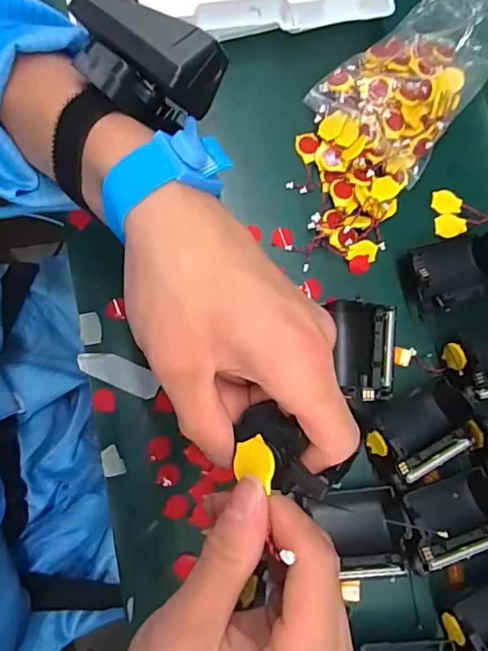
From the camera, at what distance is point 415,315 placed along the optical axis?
0.39 m

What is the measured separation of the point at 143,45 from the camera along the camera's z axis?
0.21 meters

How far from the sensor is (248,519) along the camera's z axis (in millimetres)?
199

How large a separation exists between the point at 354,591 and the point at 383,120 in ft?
1.13

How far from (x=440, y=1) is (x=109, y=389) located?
0.40 m

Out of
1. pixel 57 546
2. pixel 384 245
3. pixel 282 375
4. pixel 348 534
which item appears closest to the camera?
pixel 282 375

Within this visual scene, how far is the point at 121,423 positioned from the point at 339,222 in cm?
22.2

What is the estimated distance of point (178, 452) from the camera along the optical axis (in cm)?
36.5

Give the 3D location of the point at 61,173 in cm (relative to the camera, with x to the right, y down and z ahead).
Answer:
(-8.7, -7.4, 23.9)

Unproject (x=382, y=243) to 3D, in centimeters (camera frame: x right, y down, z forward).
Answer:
(11.0, -6.6, 39.1)

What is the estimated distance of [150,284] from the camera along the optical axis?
19.0 centimetres

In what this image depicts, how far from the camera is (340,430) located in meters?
0.19

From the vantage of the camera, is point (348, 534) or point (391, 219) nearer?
point (348, 534)

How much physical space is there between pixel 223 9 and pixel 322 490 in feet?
1.16

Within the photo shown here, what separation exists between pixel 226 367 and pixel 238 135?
0.884 ft

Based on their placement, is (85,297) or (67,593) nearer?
(85,297)

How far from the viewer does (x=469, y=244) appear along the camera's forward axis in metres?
0.39

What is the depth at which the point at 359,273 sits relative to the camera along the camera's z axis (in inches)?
15.33

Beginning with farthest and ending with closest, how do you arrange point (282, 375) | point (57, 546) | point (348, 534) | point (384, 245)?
point (57, 546), point (384, 245), point (348, 534), point (282, 375)

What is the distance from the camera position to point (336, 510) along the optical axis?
35.3cm

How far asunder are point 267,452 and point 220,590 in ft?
0.18

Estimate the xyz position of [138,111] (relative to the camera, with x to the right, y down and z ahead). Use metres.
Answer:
(-0.045, -0.094, 0.216)
